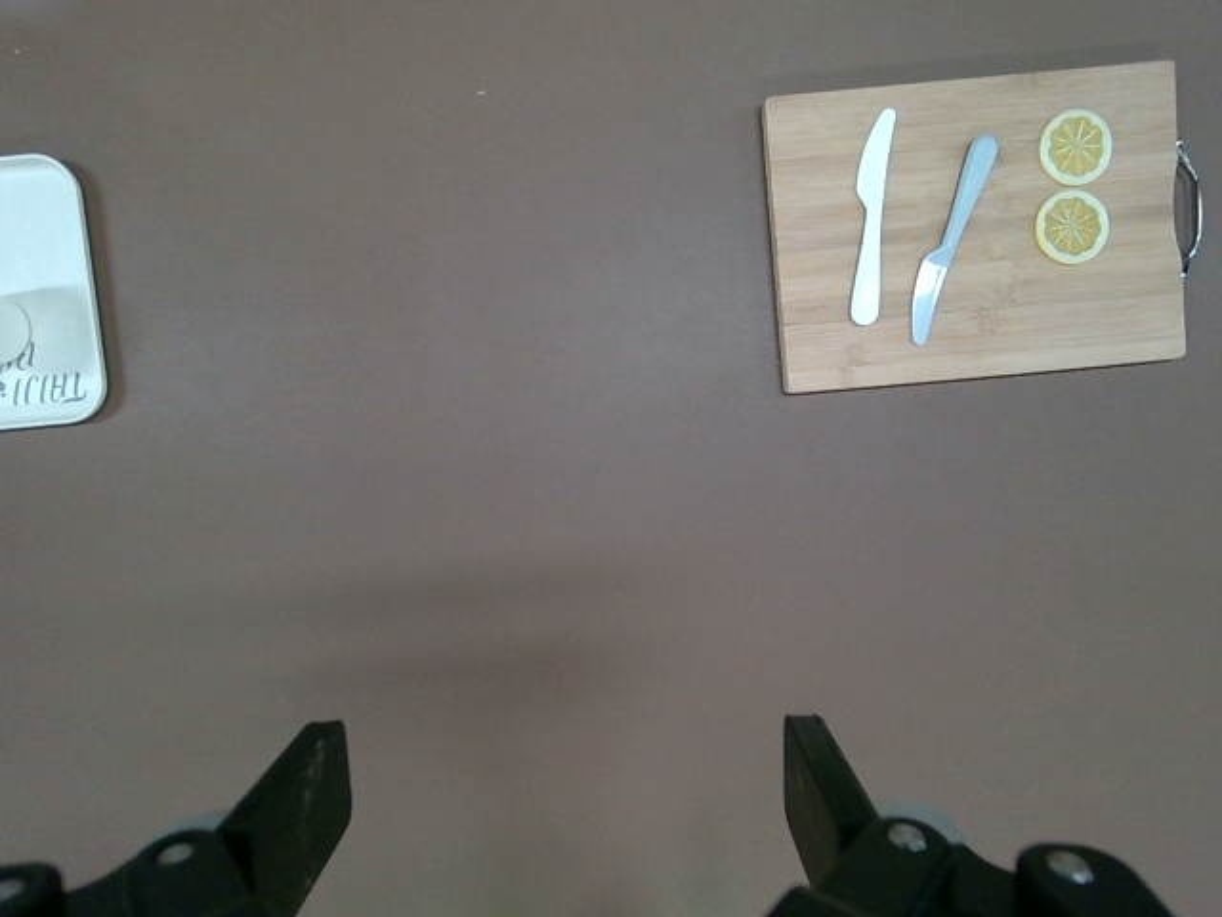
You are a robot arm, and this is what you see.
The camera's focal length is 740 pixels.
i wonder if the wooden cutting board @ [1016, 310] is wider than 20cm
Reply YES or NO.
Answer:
YES
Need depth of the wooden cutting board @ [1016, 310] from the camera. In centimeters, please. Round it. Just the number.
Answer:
60
